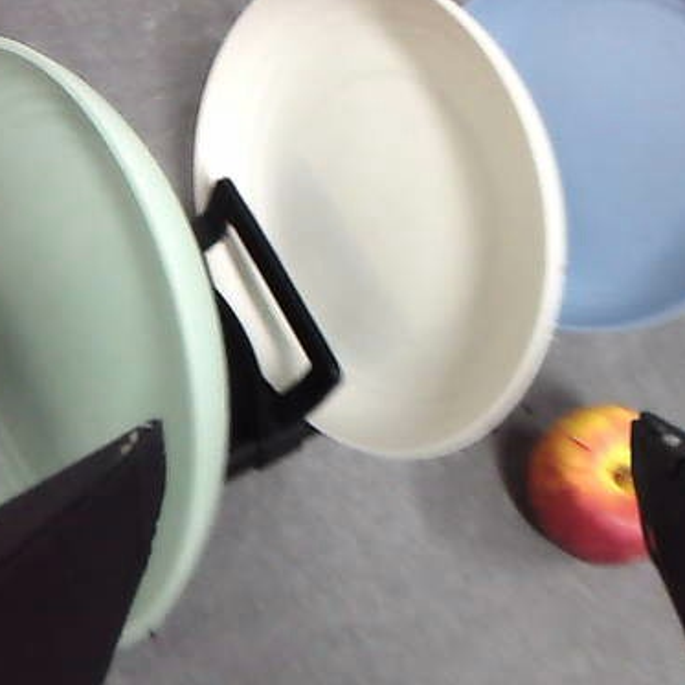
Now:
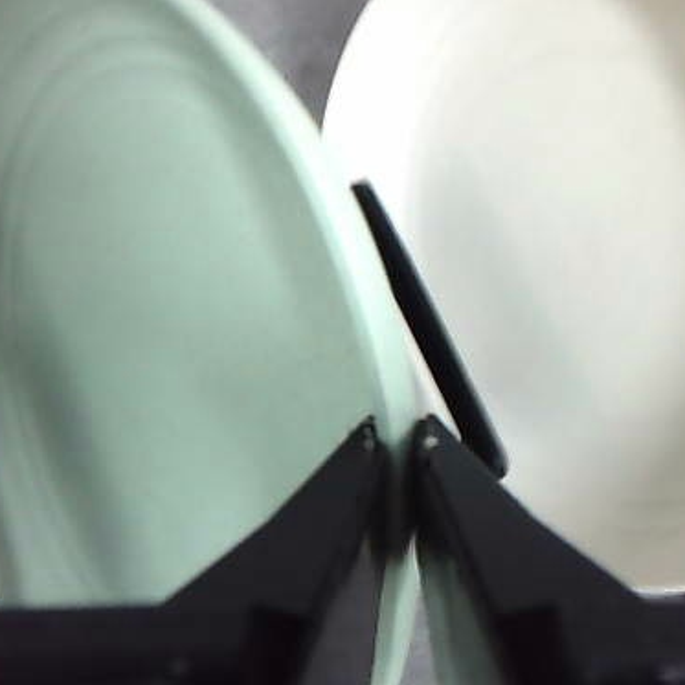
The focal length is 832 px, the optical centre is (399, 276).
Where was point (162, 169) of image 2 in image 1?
[70, 147]
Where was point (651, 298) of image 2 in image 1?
[429, 243]
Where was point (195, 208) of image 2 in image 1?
[92, 169]
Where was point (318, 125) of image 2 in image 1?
[200, 152]
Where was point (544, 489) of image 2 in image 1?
[374, 397]
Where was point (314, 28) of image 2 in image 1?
[194, 78]
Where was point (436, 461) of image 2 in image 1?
on the gripper
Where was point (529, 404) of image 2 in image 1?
[361, 338]
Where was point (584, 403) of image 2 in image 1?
[397, 328]
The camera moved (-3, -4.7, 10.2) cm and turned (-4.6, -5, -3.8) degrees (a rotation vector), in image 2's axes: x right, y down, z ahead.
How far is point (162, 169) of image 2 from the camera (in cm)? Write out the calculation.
Same point in image 1: (70, 147)
Lens distortion: small
Without the rotation = (70, 147) rotated by (4.6, 5, 3.8) degrees = (158, 63)
Parallax in y = 63 − 169 = -106 px
Pixels from centre = 63 − 276 = -213 px
Depth = (focal length × move down − pixels from centre × move ahead) / parallax = (832 × (-4.7) − (-213) × 10.2) / (-106) = (-3910.4 − (-2172.6)) / (-106) = -1737.8 / (-106) = 16.4 cm
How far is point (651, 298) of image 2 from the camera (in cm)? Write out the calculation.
Same point in image 1: (429, 243)
Lens distortion: small
Without the rotation = (429, 243) rotated by (4.6, 5, 3.8) degrees = (507, 180)
Parallax in x = 507 − 651 = -144 px
Pixels from centre = 507 − 399 = 108 px
Depth = (focal length × move right − pixels from centre × move ahead) / parallax = (832 × (-3) − 108 × 10.2) / (-144) = (-2496 − 1101.6) / (-144) = -3597.6 / (-144) = 25.0 cm
